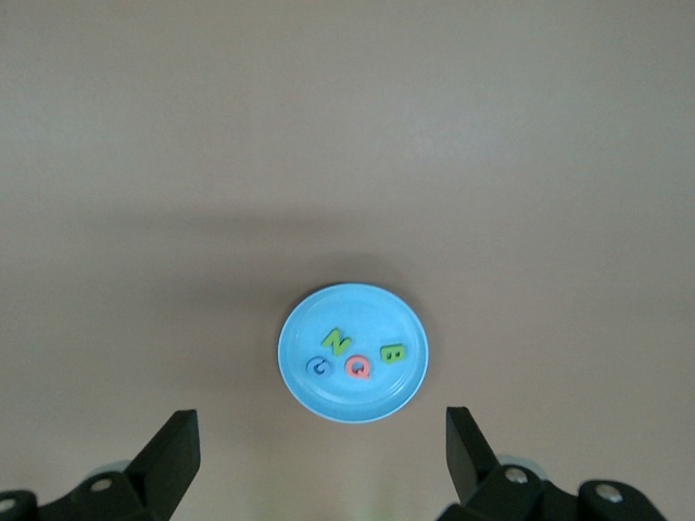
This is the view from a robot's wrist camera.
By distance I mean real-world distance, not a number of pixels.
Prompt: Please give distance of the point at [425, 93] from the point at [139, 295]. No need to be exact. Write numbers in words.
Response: forty-five centimetres

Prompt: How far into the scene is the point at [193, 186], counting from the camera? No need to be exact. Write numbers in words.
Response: fifty-three centimetres

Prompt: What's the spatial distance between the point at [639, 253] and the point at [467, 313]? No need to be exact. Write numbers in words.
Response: twenty-three centimetres

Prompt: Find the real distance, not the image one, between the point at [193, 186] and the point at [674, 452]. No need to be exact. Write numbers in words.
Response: seventy-five centimetres

